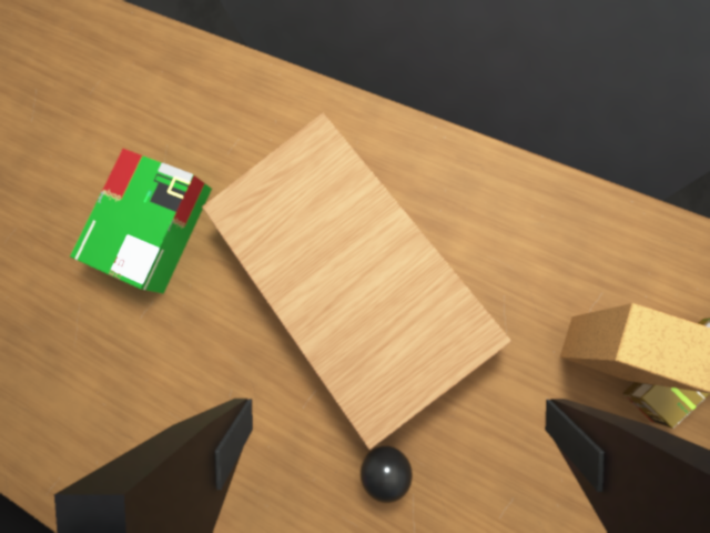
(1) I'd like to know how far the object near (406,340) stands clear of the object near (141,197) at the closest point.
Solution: Around 3 cm
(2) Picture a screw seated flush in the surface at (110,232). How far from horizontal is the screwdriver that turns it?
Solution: Around 90°
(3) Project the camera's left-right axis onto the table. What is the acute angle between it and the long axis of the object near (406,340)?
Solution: Around 53°
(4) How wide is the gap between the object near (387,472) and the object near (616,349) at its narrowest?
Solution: Around 15 cm
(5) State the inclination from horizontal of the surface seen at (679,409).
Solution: Around 0°
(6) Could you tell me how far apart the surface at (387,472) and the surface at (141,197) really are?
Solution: Around 33 cm
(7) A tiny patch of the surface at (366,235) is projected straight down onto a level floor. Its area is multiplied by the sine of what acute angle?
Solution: Around 90°
